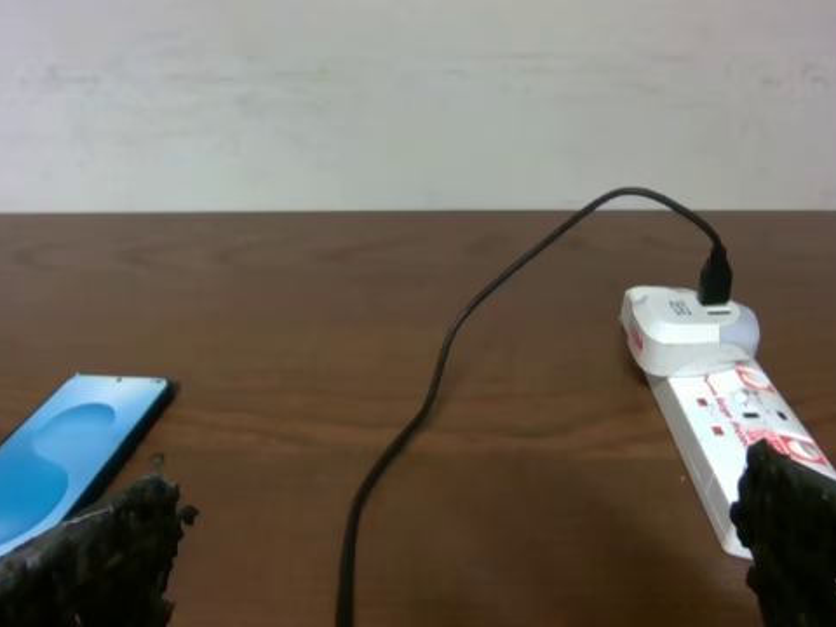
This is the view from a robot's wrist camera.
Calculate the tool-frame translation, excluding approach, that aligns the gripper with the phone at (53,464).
The gripper should go 20.8 centimetres left and 12.9 centimetres down.

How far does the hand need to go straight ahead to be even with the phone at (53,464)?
Still 16.7 centimetres.

